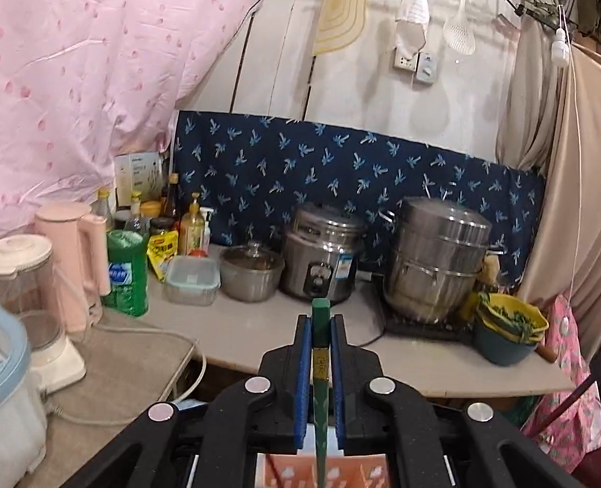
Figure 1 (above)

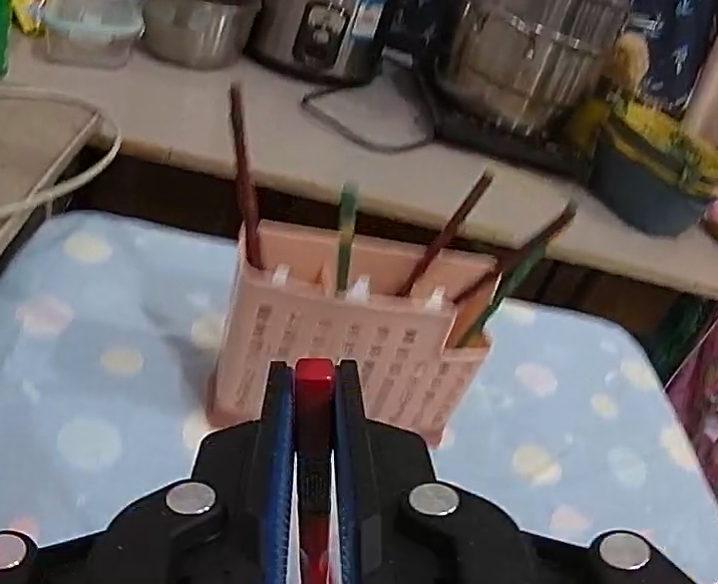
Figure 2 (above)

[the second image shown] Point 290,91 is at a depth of 904 mm.
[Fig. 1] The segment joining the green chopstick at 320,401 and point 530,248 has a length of 1224 mm.
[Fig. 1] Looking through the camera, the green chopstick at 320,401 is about 113 mm away.
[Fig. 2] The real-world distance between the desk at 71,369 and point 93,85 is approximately 460 mm.
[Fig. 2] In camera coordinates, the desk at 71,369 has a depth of 431 mm.
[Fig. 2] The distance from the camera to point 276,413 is 104 mm.
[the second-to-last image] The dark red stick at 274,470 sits 310 mm from the camera.
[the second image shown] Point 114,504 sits 360 mm from the camera.
